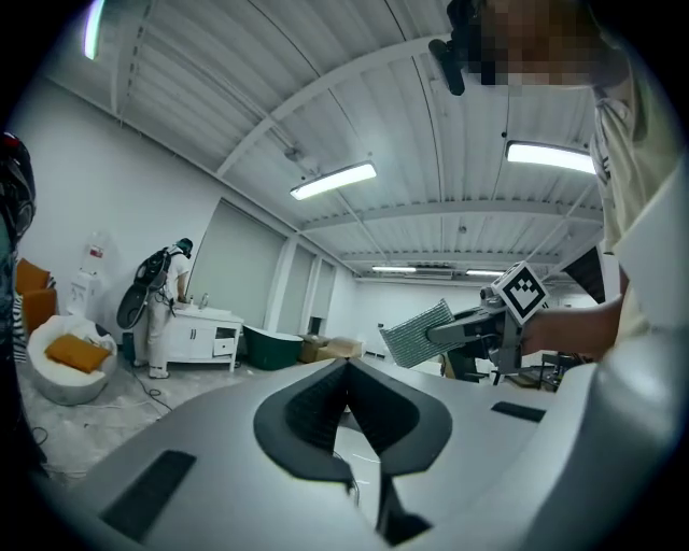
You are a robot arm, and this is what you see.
* **range to the point at x=249, y=224:** 270 centimeters
* **d(the point at x=284, y=340, the point at x=452, y=179):** 345 centimeters
* **d(the point at x=267, y=149, the point at x=425, y=271):** 466 centimeters
* **measured distance the point at x=239, y=356 to the point at x=249, y=224:** 239 centimeters
* **the point at x=452, y=179 range from camera:** 163 centimeters
* **distance from camera to the point at x=267, y=149:** 163 centimeters
